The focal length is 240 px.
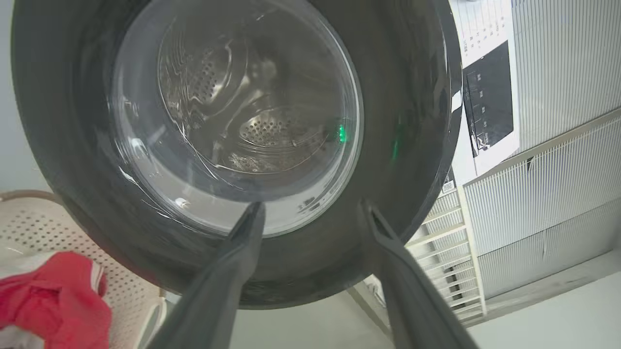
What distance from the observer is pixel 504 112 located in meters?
0.355

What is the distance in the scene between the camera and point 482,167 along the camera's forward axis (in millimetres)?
402

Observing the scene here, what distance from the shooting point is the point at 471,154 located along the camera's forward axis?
38.1 cm

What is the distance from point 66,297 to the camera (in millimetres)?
354
